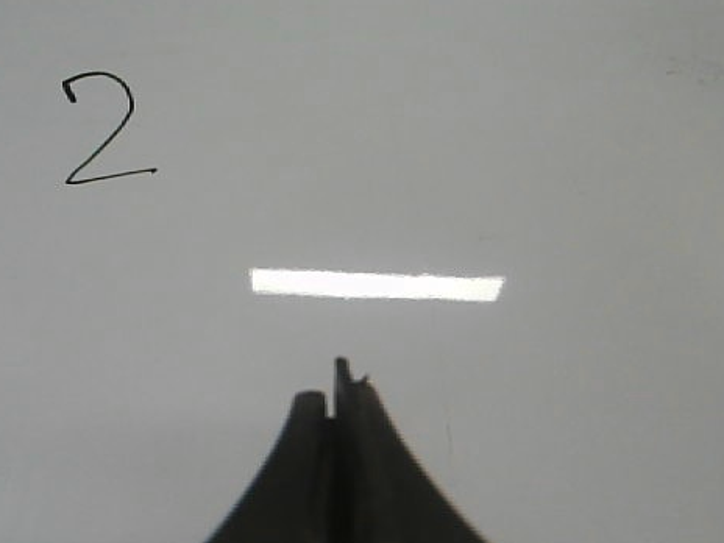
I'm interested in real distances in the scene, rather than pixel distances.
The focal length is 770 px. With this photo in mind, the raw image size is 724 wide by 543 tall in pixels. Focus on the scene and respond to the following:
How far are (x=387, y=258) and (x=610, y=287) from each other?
0.11 metres

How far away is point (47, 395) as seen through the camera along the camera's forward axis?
35.6 cm

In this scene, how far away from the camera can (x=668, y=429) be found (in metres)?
0.37

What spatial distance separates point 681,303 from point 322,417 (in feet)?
1.04

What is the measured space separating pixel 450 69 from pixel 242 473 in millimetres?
221

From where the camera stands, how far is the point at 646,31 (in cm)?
39.5

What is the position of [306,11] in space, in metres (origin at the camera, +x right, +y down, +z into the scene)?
(-0.028, -0.132, 0.386)

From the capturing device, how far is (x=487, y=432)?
0.37m

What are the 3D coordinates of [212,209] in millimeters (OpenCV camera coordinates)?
(-72, -30, 369)

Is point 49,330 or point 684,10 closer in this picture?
point 49,330

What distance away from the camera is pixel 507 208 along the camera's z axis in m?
0.38

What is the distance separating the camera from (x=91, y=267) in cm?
36.3

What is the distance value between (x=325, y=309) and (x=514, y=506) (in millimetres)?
125

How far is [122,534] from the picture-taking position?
1.159 feet

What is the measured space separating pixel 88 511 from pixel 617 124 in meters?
0.31

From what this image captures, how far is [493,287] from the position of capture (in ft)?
1.22

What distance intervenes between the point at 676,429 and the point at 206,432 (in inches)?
8.60

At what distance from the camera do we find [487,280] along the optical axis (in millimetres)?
373

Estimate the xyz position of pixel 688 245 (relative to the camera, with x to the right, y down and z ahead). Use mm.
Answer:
(157, -13, 381)
